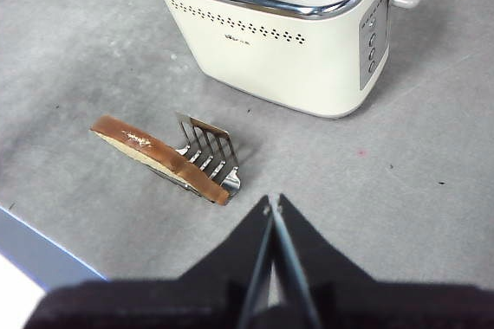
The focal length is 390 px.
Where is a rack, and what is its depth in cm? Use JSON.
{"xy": [211, 150], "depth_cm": 48.7}
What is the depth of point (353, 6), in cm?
34.4
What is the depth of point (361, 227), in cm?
41.1
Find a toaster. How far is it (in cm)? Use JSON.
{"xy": [284, 9], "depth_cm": 35.0}
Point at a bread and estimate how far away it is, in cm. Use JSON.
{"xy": [159, 158], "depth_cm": 33.3}
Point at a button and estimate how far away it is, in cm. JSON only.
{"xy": [373, 37], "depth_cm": 40.6}
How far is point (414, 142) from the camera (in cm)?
45.1
